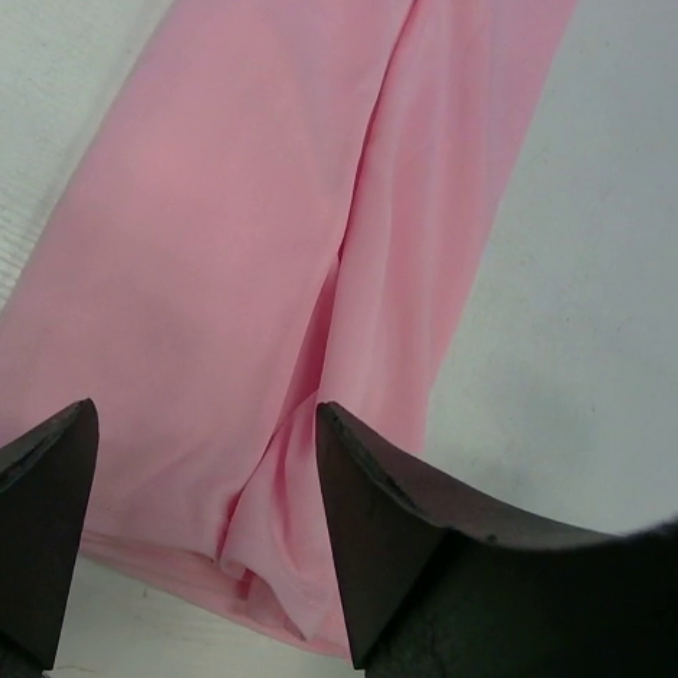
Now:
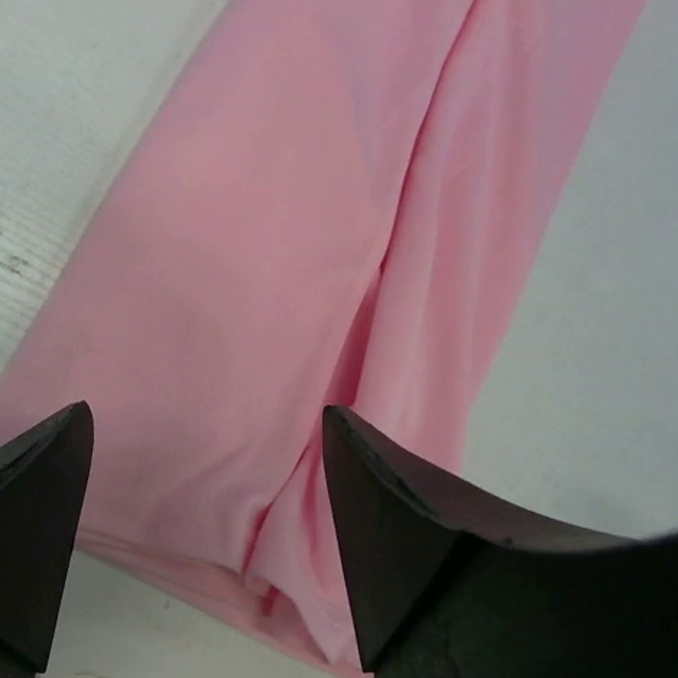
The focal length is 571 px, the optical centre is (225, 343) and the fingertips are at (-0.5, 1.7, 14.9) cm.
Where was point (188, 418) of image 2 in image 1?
[157, 411]
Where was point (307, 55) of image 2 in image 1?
[256, 48]
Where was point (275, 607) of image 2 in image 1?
[251, 590]
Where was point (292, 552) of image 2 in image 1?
[264, 535]
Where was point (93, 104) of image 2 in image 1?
[45, 102]
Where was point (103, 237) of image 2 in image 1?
[62, 235]
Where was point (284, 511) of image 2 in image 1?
[254, 496]
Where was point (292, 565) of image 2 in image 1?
[264, 547]
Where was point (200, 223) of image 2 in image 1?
[158, 218]
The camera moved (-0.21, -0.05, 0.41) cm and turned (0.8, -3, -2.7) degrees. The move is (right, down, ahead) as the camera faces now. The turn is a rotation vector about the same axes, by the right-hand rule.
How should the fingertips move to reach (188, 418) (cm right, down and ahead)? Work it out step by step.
Match in image 1: (157, 411)
Lens distortion: small
With the camera's turn undone = (157, 411) rotated by (-0.8, 3, 2.7) degrees = (184, 416)
Disparity in x = 184 - 188 = -4 px, too small to triangulate
Depth ≈ 22.7 cm
Right of the camera = (x - centre x) · depth / focal length = (188 - 225) · 22.7 / 571 = -1.5 cm
Down from the camera = (y - centre y) · depth / focal length = (418 - 343) · 22.7 / 571 = 3.0 cm
Offset = (right, down, depth) - fingertips = (-1.5, 3.0, 22.7) - (-0.5, 1.7, 14.9) = (-1.0, 1.3, 7.8) cm
Between the fingers? no
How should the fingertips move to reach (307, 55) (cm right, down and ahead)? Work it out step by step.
Match in image 1: (256, 48)
Lens distortion: small
With the camera's turn undone = (256, 48) rotated by (-0.8, 3, 2.7) degrees = (299, 59)
Disparity in x = 299 - 307 = -8 px, too small to triangulate
Depth ≈ 24.8 cm
Right of the camera = (x - centre x) · depth / focal length = (307 - 225) · 24.8 / 571 = 3.6 cm
Down from the camera = (y - centre y) · depth / focal length = (55 - 343) · 24.8 / 571 = -12.5 cm
Offset = (right, down, depth) - fingertips = (3.6, -12.5, 24.8) - (-0.5, 1.7, 14.9) = (4.1, -14.2, 9.9) cm
Between the fingers? no
